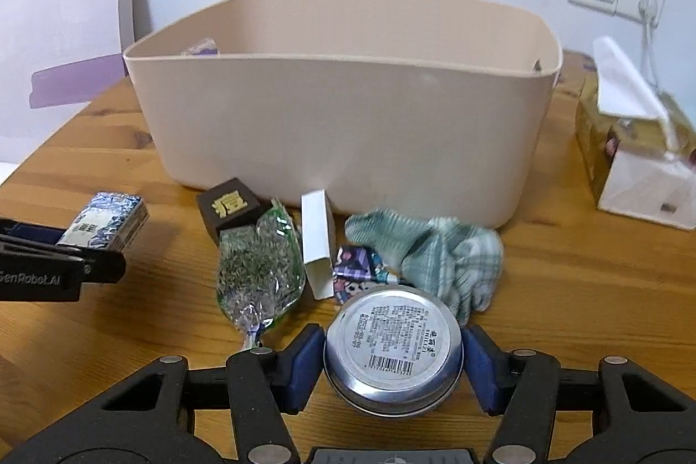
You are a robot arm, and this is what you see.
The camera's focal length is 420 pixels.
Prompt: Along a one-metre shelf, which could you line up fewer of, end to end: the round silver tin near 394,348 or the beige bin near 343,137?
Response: The beige bin

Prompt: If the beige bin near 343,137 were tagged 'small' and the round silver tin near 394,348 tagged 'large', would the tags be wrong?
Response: Yes

